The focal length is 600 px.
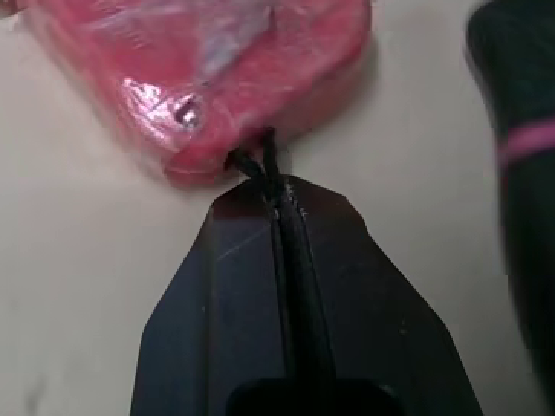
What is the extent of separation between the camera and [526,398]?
0.296ft

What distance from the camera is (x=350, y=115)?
0.108 meters

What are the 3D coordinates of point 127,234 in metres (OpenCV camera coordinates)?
(-0.023, 0.004, 0.091)

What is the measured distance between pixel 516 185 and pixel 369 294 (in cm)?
4.1

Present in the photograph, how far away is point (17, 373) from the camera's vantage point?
0.264 ft

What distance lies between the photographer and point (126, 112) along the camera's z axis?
9.3 cm

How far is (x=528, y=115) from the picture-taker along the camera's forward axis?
0.104m

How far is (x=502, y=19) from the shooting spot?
115 mm

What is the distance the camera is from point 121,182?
3.74 inches

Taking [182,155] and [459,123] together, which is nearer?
[182,155]

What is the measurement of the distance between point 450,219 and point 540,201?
0.014 m

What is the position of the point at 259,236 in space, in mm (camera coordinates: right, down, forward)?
(-3, 4, 78)

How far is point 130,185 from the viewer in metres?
0.095

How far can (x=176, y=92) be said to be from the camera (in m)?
0.093

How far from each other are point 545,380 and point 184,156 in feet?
0.202

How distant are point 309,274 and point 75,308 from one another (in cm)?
3.6

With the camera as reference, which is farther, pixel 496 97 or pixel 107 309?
pixel 496 97

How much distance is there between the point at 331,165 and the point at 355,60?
0.065 feet

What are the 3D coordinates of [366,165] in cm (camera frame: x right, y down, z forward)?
(1.5, -0.7, 10.3)

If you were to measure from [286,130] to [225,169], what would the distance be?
0.013m

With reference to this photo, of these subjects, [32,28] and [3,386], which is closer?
[3,386]
